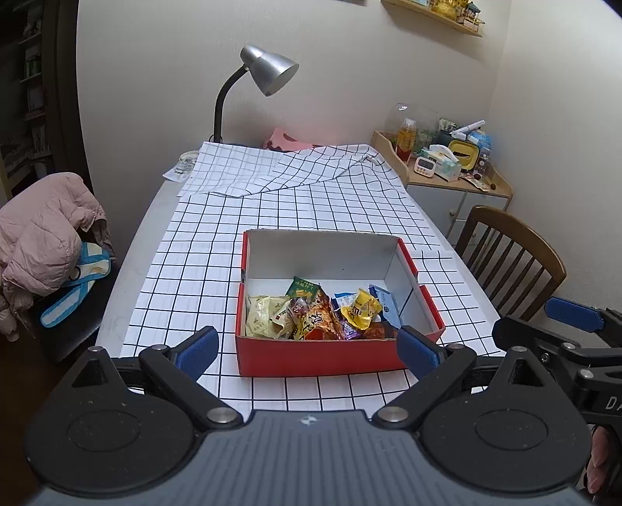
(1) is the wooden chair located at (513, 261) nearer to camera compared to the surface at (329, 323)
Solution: nope
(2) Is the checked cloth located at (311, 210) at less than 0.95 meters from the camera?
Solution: yep
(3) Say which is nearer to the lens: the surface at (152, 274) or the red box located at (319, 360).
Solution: the red box located at (319, 360)
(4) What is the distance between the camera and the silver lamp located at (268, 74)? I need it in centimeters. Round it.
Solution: 69 centimeters
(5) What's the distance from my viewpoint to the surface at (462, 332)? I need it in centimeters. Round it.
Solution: 49 centimeters
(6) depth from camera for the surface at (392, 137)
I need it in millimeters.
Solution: 1064 millimeters
